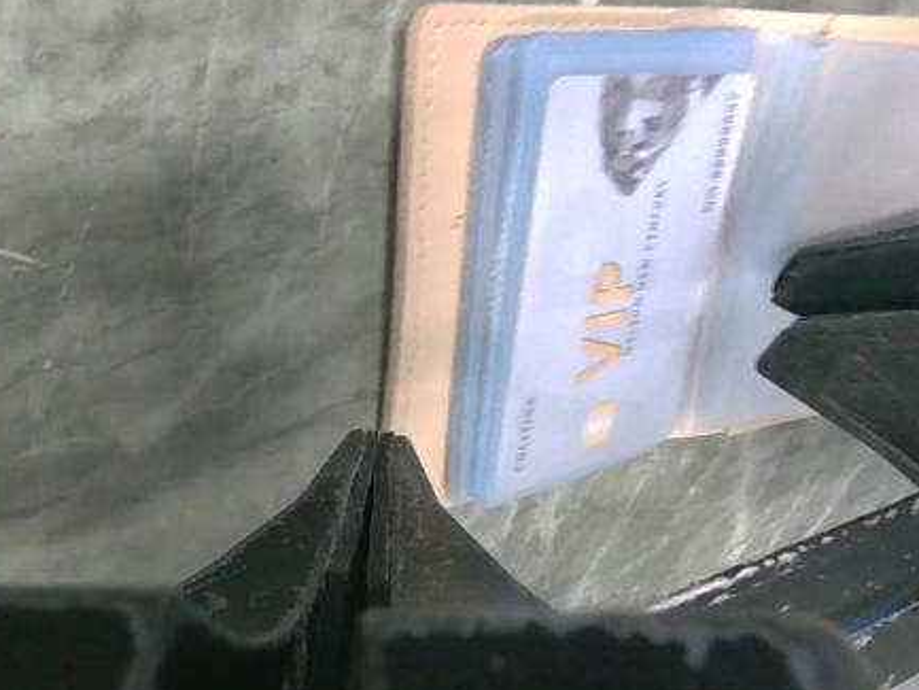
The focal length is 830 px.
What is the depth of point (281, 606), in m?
0.075
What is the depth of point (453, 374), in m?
0.166
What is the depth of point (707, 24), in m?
0.168
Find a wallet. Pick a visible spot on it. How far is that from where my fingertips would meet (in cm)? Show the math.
Where the fingertips would meet: at (420, 456), depth ≈ 14.9 cm
Wallet: at (616, 175), depth ≈ 15.7 cm
Forward = object depth - fingertip depth = 15.7 - 14.9 = 0.8 cm
Right of the fingertips ≈ 3.7 cm
Down from the fingertips ≈ -5.2 cm
Total distance = sqrt(forward^2 + right^2 + down^2) = sqrt(0.8^2 + 3.7^2 + (-5.2)^2) = 6.4 cm
